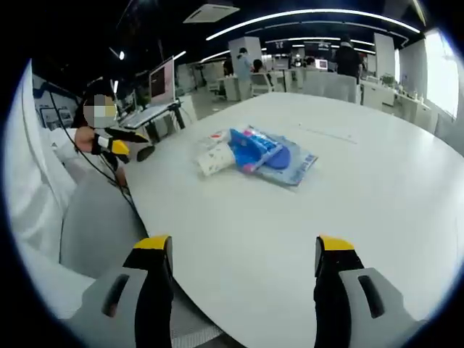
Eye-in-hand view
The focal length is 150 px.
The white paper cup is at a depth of 36.2 cm.
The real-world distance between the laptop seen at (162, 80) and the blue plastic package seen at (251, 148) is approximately 68.4 cm.
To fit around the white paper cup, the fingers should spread 5.3 cm.
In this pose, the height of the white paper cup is 6.3 cm.
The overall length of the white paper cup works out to 8.3 cm.
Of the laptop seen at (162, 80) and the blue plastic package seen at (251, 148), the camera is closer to the blue plastic package.
